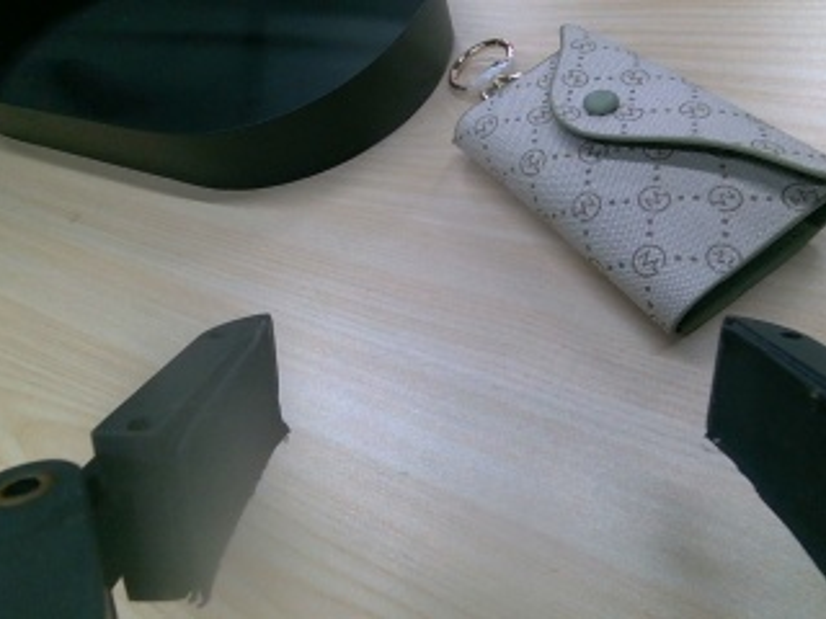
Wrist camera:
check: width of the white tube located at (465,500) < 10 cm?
I don't see the white tube anywhere in the frame.
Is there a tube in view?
no
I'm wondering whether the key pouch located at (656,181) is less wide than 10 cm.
yes
